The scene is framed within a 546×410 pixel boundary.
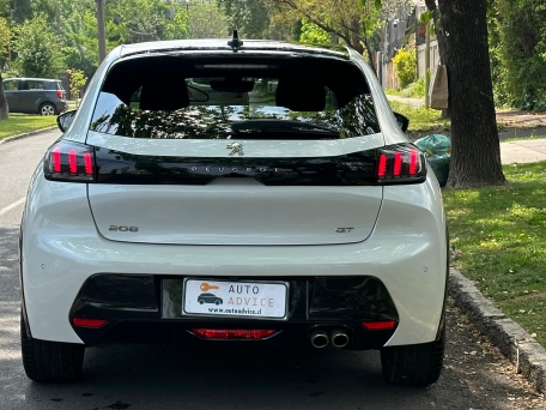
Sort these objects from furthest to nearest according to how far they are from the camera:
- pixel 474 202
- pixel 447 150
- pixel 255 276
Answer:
pixel 447 150 > pixel 474 202 > pixel 255 276

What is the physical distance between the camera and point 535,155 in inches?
732

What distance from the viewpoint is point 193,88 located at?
5760 millimetres

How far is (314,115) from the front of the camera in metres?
5.42

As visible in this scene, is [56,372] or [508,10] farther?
[508,10]

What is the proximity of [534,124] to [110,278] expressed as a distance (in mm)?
22955

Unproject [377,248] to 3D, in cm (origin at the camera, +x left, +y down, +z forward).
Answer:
(-45, 19, 521)

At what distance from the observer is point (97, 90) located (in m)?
5.64

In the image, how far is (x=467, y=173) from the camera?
13.5 metres

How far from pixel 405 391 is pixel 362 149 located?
1.28 m

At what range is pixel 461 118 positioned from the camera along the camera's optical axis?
43.6ft

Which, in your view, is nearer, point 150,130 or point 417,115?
point 150,130

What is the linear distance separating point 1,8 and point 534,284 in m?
54.0

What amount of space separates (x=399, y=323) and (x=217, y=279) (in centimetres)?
84

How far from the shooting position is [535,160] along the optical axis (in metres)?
17.8

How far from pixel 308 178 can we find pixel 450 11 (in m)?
8.49

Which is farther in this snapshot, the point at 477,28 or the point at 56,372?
the point at 477,28

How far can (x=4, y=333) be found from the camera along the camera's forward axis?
6968 millimetres

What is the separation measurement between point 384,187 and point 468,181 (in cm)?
847

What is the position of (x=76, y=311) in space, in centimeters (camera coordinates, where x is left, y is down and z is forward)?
(86, 46, 521)

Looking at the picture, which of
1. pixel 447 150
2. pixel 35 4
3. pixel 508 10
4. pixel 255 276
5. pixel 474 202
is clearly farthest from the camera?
pixel 35 4

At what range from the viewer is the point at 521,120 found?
2880 centimetres

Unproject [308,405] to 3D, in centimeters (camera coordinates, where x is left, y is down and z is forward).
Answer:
(-16, 93, 552)
